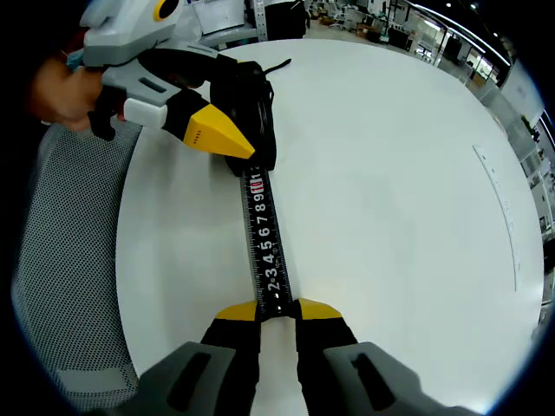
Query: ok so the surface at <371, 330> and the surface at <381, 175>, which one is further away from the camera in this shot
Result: The surface at <381, 175>
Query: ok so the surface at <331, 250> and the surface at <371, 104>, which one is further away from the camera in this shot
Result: The surface at <371, 104>
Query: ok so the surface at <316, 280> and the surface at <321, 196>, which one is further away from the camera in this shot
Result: The surface at <321, 196>
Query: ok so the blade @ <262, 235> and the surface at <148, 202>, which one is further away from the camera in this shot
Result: The surface at <148, 202>
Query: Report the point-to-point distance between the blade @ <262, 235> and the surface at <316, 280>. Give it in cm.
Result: 5.3 centimetres
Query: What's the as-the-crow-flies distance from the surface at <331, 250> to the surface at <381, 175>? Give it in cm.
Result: 9.3 centimetres
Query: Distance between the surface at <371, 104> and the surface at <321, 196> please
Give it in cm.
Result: 17.4 centimetres
